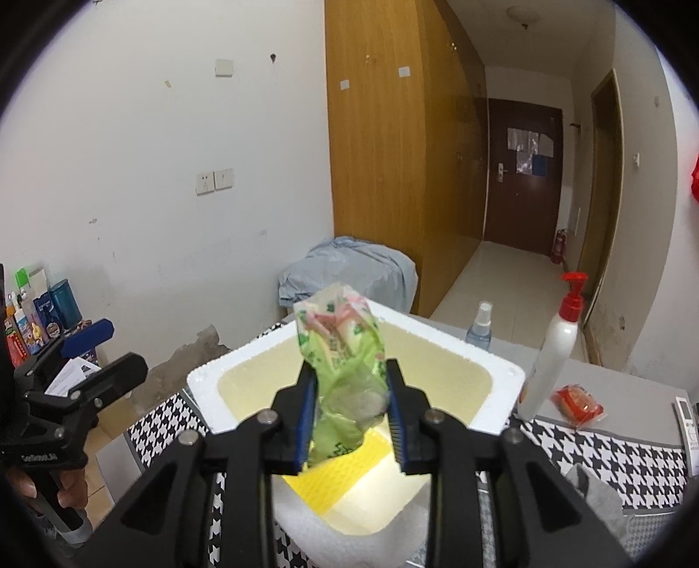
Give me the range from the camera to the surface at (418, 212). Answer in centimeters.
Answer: 128.8
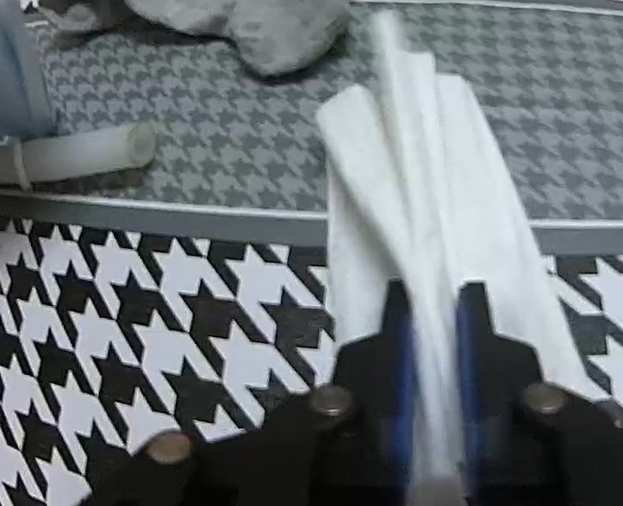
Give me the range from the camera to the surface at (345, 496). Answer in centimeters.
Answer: 7.4
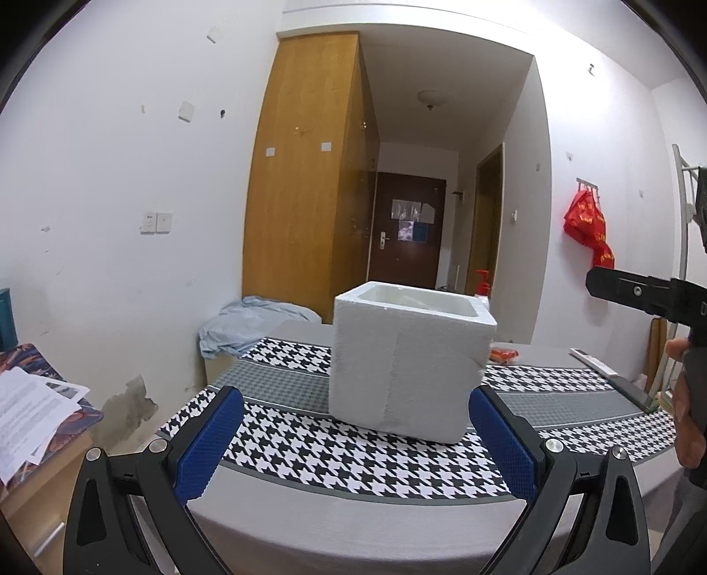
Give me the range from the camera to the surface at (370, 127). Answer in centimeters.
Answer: 243.3
